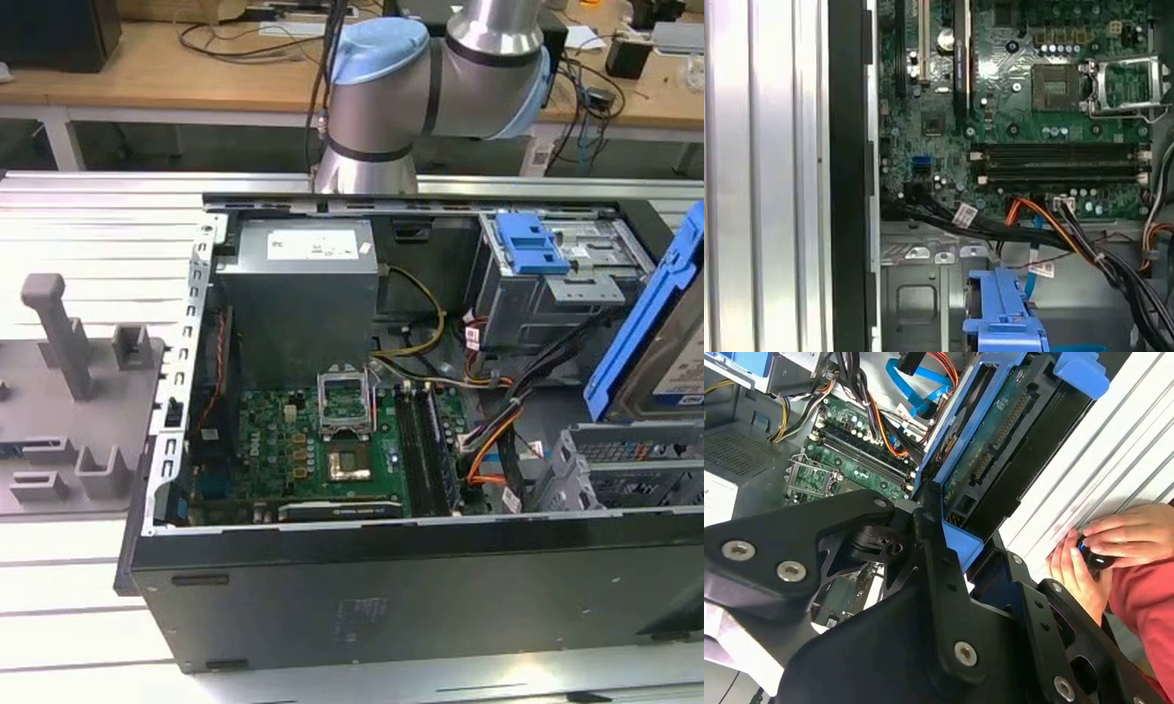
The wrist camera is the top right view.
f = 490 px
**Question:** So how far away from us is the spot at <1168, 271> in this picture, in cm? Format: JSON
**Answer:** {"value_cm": 36.3}

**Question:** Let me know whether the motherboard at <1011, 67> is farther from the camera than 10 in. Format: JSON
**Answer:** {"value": true}

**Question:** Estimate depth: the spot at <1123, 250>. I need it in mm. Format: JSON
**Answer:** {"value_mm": 438}

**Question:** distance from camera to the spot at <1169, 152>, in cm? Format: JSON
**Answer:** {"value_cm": 42.6}

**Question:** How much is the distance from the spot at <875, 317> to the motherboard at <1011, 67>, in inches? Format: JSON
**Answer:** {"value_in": 10.2}

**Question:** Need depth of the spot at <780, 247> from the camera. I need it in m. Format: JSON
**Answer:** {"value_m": 0.456}

